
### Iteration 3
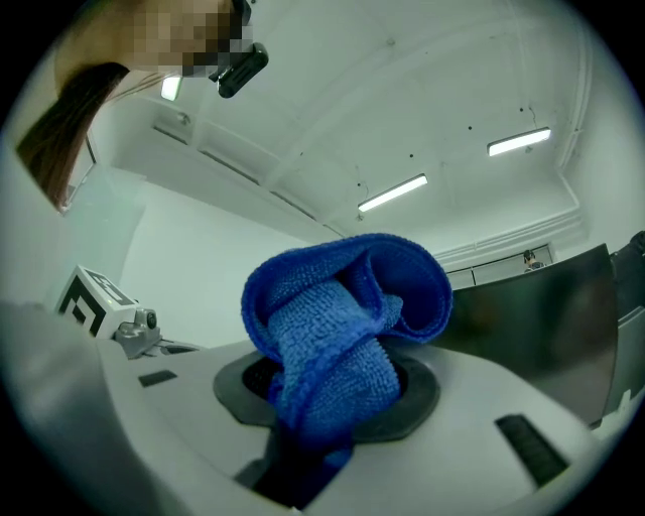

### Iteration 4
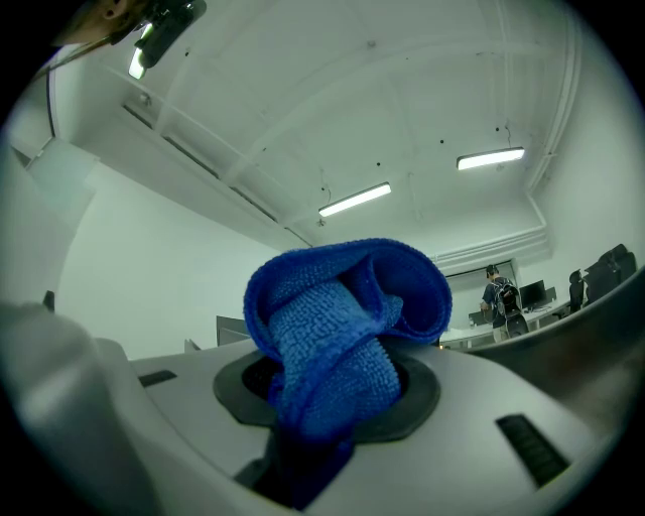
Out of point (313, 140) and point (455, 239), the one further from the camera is point (455, 239).
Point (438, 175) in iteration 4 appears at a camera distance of 7.1 ft.
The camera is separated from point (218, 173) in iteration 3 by 7.2 ft.
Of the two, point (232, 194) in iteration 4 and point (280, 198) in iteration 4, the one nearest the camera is point (232, 194) in iteration 4.
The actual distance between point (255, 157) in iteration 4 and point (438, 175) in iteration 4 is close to 10.4 ft.
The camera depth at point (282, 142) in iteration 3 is 6.7 ft.
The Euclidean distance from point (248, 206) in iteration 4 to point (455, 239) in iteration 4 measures 13.2 ft.
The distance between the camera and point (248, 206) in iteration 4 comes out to 9.1 ft.
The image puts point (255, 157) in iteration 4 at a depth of 6.9 ft.
